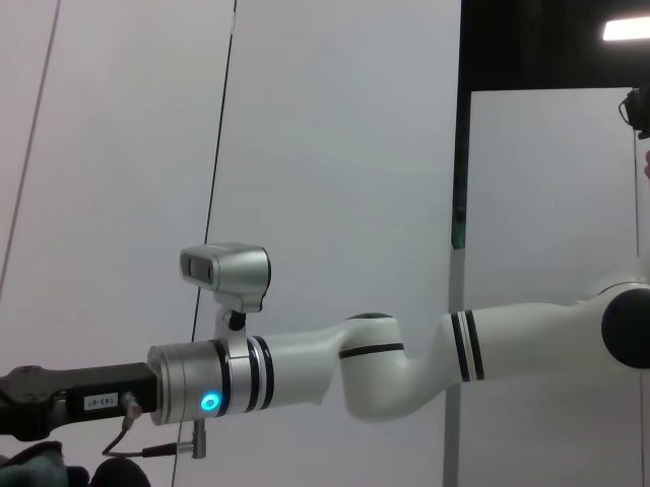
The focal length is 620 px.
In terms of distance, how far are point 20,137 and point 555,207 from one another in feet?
4.120

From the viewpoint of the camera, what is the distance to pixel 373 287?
1.036 metres

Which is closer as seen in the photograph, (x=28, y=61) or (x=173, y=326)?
(x=28, y=61)

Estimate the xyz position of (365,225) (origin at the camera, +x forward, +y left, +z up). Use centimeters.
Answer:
(105.7, -8.0, 3.6)

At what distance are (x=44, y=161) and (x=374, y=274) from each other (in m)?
0.554

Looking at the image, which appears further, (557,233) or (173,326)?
(557,233)

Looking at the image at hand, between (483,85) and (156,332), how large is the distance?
4.011 meters

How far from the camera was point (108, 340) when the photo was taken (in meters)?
0.802

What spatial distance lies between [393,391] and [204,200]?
54.4cm

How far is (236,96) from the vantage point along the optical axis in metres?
1.100

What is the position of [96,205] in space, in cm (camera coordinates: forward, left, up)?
(76.6, 27.2, 5.1)

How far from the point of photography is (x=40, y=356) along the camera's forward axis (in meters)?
0.681

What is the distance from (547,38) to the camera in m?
4.172

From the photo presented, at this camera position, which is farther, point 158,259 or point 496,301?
point 496,301

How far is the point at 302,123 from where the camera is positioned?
1.092 metres

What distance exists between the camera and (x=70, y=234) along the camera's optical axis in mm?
719

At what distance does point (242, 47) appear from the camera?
112.0cm

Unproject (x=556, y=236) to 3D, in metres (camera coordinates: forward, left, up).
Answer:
(1.507, -0.575, 0.024)

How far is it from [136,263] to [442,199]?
0.520 m

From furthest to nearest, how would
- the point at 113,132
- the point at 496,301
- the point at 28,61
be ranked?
the point at 496,301, the point at 113,132, the point at 28,61

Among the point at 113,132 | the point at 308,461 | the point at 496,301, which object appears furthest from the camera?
the point at 496,301

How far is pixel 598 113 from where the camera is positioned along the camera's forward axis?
62.01 inches

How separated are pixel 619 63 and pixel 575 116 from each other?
123.92 inches
